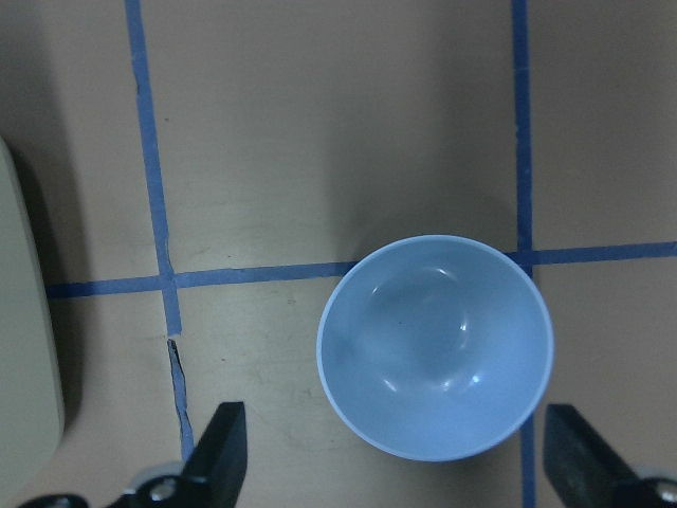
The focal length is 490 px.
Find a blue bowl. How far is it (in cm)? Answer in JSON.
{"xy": [436, 346], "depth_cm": 32.6}
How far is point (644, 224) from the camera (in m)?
0.324
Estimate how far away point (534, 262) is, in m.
0.329
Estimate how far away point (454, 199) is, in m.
0.323
